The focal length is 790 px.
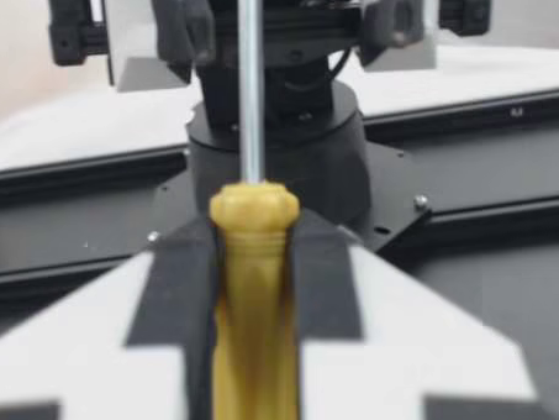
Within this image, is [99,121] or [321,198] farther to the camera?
[99,121]

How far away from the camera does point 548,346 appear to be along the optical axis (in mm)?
469

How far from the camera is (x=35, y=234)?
65.4cm

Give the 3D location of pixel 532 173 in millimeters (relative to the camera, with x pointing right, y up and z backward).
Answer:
(204, 29, -648)

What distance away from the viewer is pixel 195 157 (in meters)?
0.541

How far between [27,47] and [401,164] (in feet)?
1.151

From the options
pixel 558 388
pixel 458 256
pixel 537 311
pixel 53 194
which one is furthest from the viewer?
pixel 53 194

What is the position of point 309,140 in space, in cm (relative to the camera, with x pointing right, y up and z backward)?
(2.0, 4.6, -52.8)

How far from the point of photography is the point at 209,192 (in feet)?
1.749

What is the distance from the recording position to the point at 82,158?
2.405ft

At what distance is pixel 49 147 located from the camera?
2.446 feet

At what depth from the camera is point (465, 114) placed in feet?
2.399

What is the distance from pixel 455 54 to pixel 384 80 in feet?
0.312

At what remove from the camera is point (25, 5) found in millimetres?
688

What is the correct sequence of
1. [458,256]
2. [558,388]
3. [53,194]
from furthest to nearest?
1. [53,194]
2. [458,256]
3. [558,388]

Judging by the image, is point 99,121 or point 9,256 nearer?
point 9,256

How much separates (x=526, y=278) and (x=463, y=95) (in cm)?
29.0

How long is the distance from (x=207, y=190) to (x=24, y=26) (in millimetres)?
284

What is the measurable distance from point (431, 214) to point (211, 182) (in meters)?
0.164

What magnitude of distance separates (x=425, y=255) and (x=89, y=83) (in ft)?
1.200

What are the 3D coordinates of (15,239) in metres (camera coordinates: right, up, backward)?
(-0.221, -0.024, -0.650)

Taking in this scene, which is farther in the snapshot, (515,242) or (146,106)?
(146,106)

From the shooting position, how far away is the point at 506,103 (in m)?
0.732
